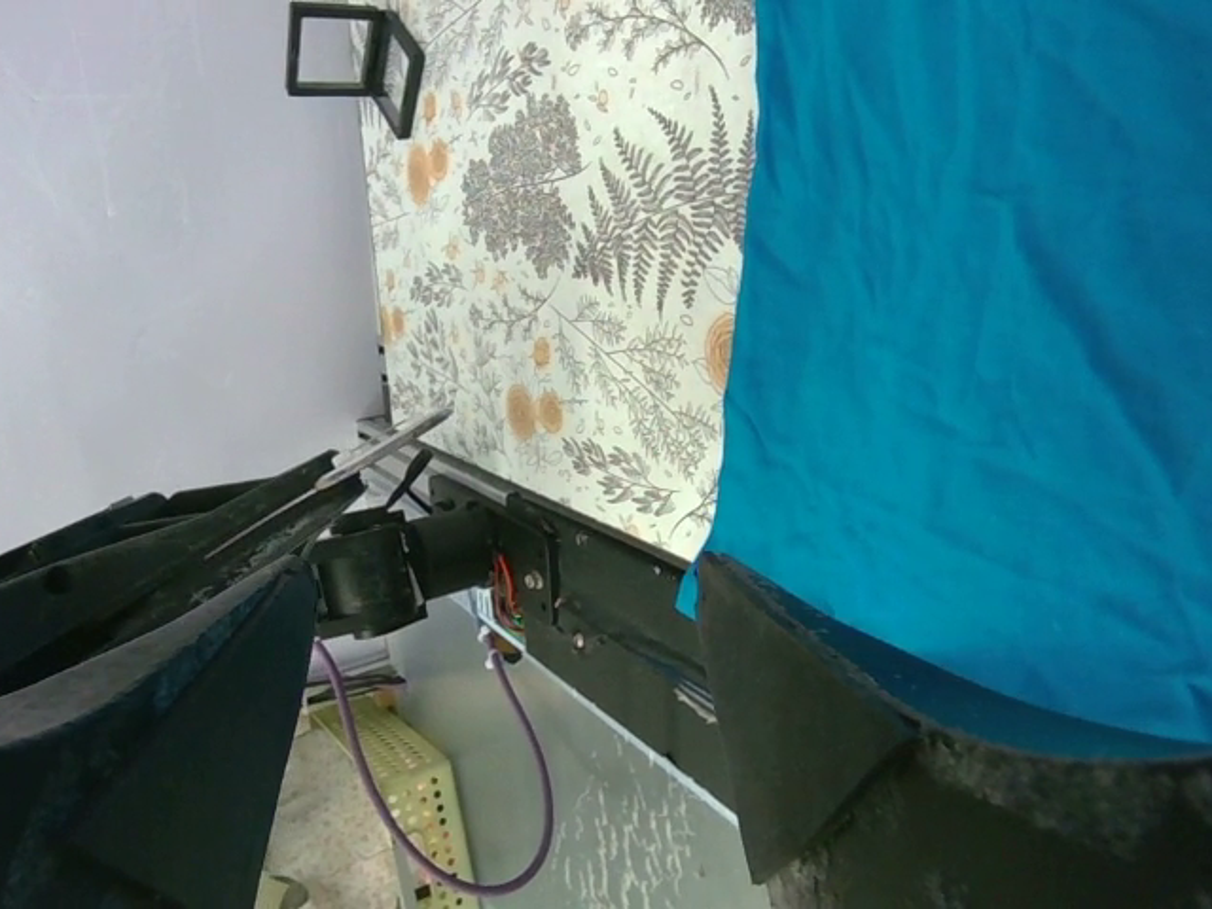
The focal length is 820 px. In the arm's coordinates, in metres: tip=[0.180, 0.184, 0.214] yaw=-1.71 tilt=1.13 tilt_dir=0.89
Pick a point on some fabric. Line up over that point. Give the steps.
Fabric: pixel (1012, 483)
Going straight down, the gripper lands at: (1119, 393)
Error right in the picture ≈ -0.024 m
Error up in the picture ≈ -0.039 m
Picture right, in the arm's axes = (cos(yaw), sin(yaw)) = (cos(-1.71), sin(-1.71)) = (-0.139, -0.990)
Picture up, in the arm's axes = (-sin(yaw), cos(yaw)) = (0.990, -0.139)
Move = error right × picture right + error up × picture up = -0.024 × (-0.139, -0.990) + (-0.039) × (0.990, -0.139) = (-0.035, 0.029) m
Target = tip + move = (0.180, 0.184) + (-0.035, 0.029) = (0.145, 0.213) m
Distance to move = √((-0.035)² + 0.029²) = 0.045 m
Already lined up (within 0.02 m)? 0.045 ≥ 0.02, so no
